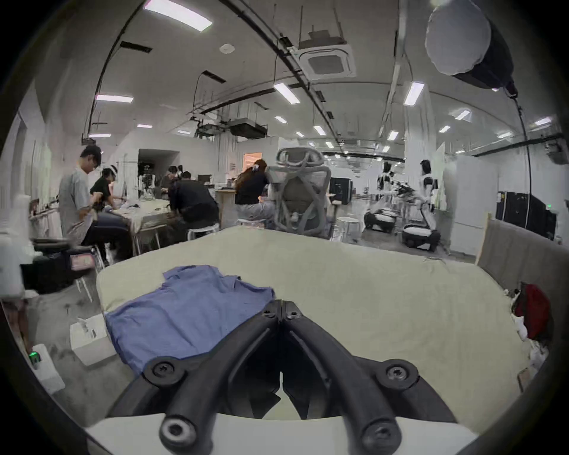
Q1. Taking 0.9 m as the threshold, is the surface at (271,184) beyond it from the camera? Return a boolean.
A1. true

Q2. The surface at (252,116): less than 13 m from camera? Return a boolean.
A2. true

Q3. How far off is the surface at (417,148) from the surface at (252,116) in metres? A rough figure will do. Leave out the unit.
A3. 6.7

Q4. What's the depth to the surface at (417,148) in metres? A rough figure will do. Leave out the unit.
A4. 4.0

